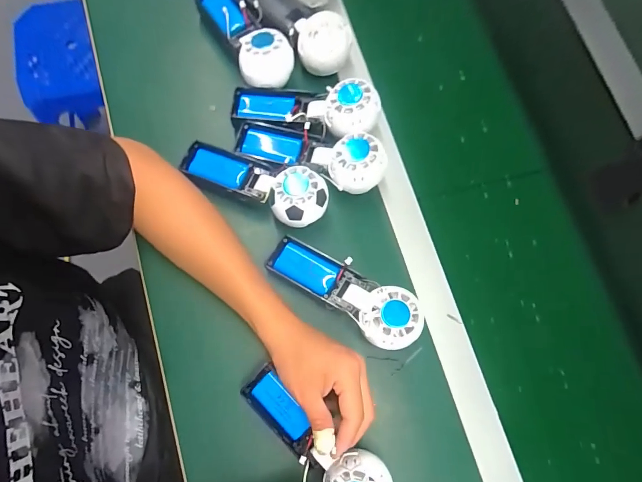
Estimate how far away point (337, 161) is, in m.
0.406
